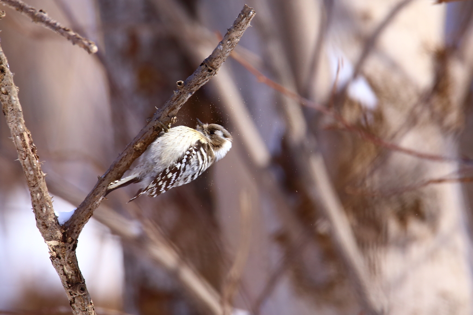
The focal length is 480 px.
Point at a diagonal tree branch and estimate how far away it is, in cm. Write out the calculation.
Pixel: (160, 120)
Endpoints: (67, 233), (253, 10)
Apparent size = √((253 - 67)² + (233 - 10)²) = 290 px
Physical size ≈ 27.5 cm
Depth = focal length × physical size / apparent size = 480 × 27.5 / 290 = 45.5 cm
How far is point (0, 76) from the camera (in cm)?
42.6
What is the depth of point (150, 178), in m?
0.61
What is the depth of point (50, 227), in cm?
46.0
